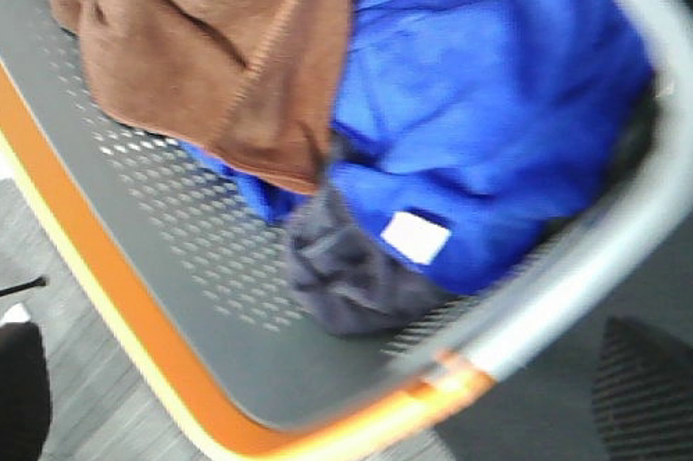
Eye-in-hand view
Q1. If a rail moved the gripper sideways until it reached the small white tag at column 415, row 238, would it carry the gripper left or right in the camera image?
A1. right

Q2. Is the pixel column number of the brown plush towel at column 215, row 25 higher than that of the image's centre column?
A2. no

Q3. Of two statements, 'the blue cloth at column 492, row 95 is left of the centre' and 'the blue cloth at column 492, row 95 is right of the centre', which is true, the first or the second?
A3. the second

